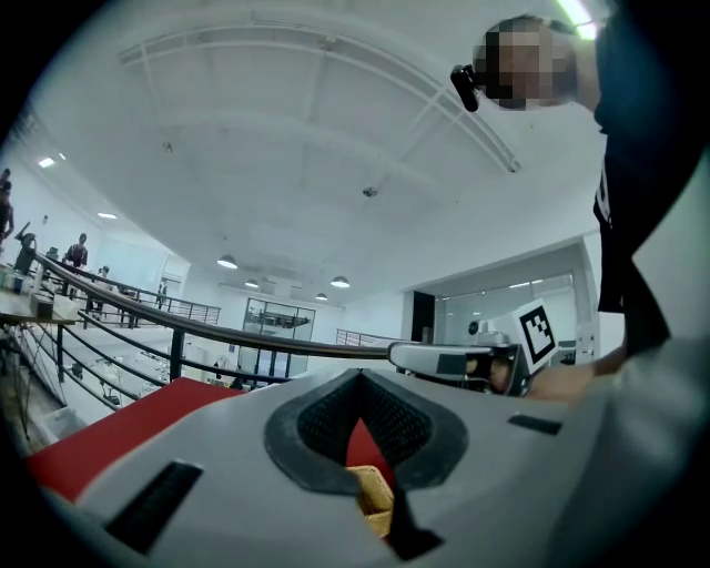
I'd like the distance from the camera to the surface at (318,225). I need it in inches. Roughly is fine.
Roughly 173 inches from the viewpoint.
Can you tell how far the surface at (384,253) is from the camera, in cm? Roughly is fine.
495 centimetres.
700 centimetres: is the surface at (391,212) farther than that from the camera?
No.
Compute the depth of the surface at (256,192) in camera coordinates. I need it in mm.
3239 millimetres, roughly.
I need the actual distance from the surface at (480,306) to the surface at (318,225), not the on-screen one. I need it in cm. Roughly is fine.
Close to 497 centimetres.
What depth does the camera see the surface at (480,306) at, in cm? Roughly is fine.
393 centimetres from the camera.
